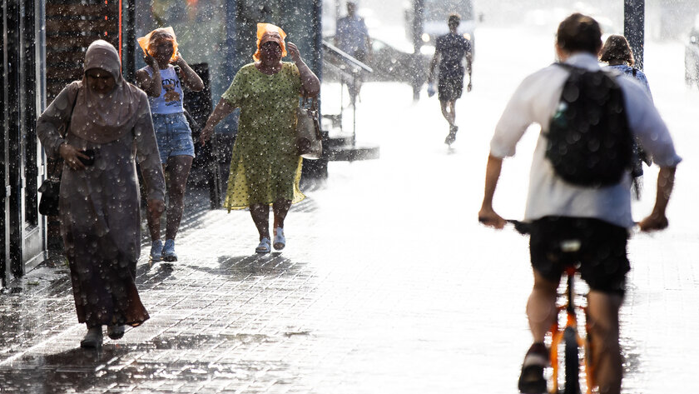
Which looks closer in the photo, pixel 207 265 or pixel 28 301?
pixel 28 301

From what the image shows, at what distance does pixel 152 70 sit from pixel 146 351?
5.82m

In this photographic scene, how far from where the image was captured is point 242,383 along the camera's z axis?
431 inches

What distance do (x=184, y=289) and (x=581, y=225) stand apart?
7441mm

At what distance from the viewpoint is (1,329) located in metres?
13.4

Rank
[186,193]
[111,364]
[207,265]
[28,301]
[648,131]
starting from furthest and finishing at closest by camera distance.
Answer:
[186,193], [207,265], [28,301], [111,364], [648,131]

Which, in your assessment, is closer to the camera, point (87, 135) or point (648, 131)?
point (648, 131)

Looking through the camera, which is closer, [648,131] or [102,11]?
[648,131]

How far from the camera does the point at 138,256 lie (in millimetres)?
13032

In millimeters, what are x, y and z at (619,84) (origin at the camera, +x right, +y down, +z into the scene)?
(957, -398, 8726)

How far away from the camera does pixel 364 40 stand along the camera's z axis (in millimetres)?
54591

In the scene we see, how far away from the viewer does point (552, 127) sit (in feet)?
28.8

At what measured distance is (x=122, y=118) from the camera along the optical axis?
1275cm

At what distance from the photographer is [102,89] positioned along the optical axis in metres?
12.8

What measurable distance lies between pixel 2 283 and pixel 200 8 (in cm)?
1415

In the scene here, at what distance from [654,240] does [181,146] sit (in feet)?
13.5

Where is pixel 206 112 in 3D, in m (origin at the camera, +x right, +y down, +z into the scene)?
(-1.38, -0.81, 23.73)

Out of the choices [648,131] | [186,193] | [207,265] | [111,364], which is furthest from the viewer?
[186,193]

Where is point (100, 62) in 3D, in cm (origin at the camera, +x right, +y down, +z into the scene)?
(-126, -68, 1246)

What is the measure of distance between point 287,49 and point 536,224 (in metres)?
11.4

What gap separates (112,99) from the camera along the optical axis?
12726 mm

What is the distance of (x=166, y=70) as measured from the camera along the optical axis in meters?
18.1

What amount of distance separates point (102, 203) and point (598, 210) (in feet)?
15.0
